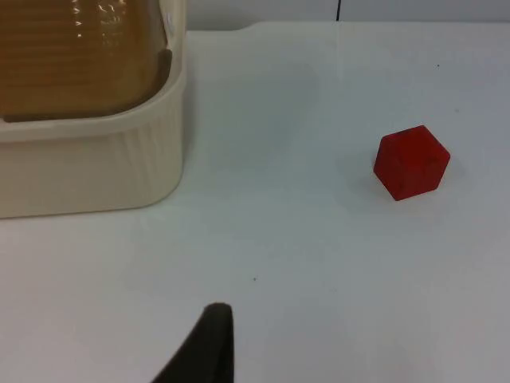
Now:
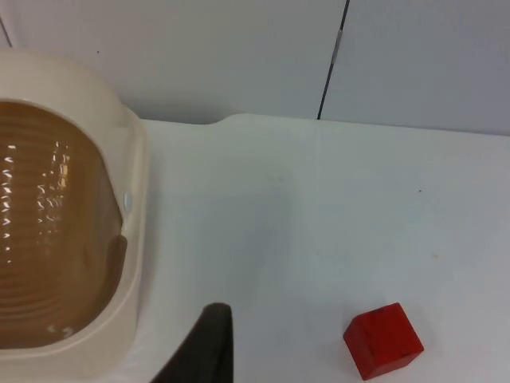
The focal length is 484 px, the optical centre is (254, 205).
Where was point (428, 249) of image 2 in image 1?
[450, 106]
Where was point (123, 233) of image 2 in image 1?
[168, 48]
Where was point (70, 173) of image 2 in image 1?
out of view
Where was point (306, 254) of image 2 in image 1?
[334, 117]
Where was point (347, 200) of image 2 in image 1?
[370, 77]
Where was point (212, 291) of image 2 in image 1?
[249, 147]
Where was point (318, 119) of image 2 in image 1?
[337, 20]
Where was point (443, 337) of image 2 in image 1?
[470, 168]
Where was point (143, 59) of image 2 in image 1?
out of view
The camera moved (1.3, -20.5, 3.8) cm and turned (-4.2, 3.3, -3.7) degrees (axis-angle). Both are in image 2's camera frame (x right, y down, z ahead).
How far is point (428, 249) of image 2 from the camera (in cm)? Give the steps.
In image 1: (450, 106)
Lens distortion: small
With the camera's turn undone = (450, 106) rotated by (4.2, -3.3, 3.7) degrees = (428, 83)
Disparity in y = 83 - 249 = -166 px
Pixels from centre = 83 - 205 = -122 px
Depth = (focal length * move down - pixels from centre * move ahead) / disparity = (484 * (-20.5) - (-122) * 3.8) / (-166) = (-9922 - (-463.6)) / (-166) = -9458.4 / (-166) = 57.0 cm
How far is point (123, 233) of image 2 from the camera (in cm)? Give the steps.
In image 1: (168, 48)
Lens distortion: small
With the camera's turn undone = (168, 48) rotated by (4.2, -3.3, 3.7) degrees = (148, -1)
Disparity in y = -1 - 233 = -234 px
Pixels from centre = -1 - 205 = -206 px
Depth = (focal length * move down - pixels from centre * move ahead) / disparity = (484 * (-20.5) - (-206) * 3.8) / (-234) = (-9922 - (-782.8)) / (-234) = -9139.2 / (-234) = 39.1 cm
